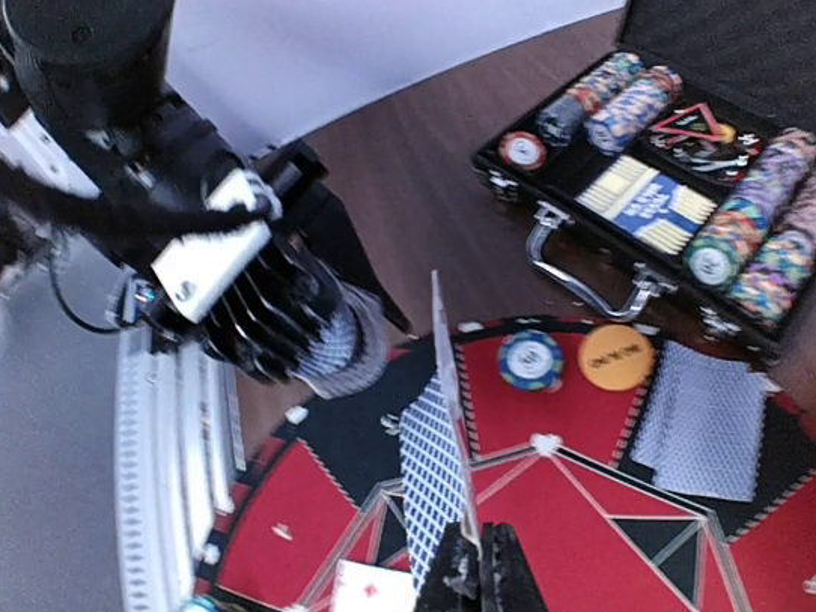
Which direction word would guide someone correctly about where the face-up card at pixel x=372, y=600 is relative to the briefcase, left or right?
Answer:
left
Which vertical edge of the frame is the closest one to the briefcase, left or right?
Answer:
right
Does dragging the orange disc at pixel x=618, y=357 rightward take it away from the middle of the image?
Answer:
yes
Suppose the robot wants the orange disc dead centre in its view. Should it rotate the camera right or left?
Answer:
right
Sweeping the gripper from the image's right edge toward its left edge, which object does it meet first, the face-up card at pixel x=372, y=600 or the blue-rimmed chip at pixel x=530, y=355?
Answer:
the blue-rimmed chip
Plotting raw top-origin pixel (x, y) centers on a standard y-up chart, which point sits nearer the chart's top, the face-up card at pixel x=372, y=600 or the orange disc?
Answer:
the face-up card
